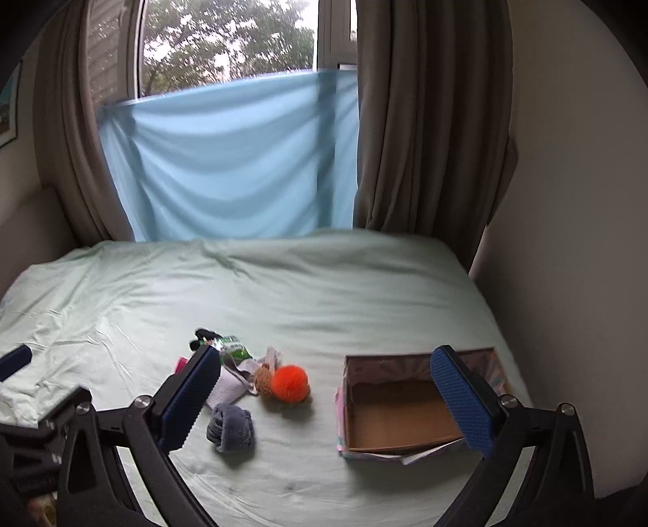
the spot at pixel (x=194, y=109) further than 200 centimetres from cam
No
Which of the spot at pixel (x=430, y=437) and the spot at pixel (x=140, y=143) is the camera farther from?
The spot at pixel (x=140, y=143)
Can you tell me whether the spot at pixel (x=218, y=435) or the spot at pixel (x=222, y=152) is closer to the camera?
The spot at pixel (x=218, y=435)
Tell me the distance from the viewpoint to the spot at pixel (x=205, y=82). No need to be exact. Say it as you would aloud.
Sixty-seven centimetres
What's the z-distance of the spot at pixel (x=336, y=375) from the camera? No need to be exact. Say it as you would aloud.
Forty-seven centimetres
The spot at pixel (x=430, y=437) to the spot at pixel (x=194, y=109), how far? No need to be exact. Say it as you would aloud.
One hundred twenty-three centimetres
